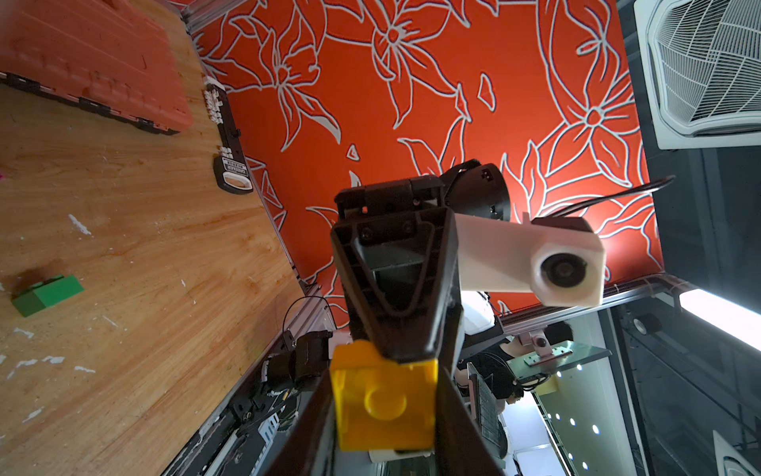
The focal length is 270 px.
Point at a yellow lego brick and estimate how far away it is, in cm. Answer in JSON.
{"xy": [384, 394], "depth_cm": 8.0}
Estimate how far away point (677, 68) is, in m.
0.58
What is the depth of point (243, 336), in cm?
49.6
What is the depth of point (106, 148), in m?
0.38
